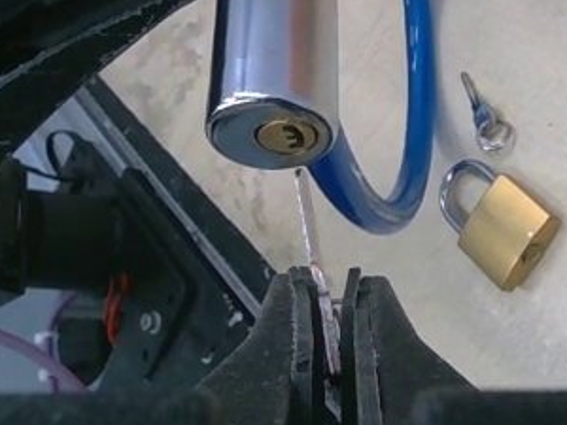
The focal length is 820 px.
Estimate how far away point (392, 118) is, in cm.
40.1
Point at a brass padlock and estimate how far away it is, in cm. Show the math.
Position in the image: (509, 227)
Endpoints: (464, 253), (516, 186)
Apparent size = √((516 - 464)² + (253 - 186)²) = 85 px
Actual size ≈ 3.6 cm
Distance from the camera = focal length × actual size / apparent size = 820 × 3.6 / 85 = 34.7 cm
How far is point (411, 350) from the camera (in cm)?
9.5
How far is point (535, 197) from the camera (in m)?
0.331
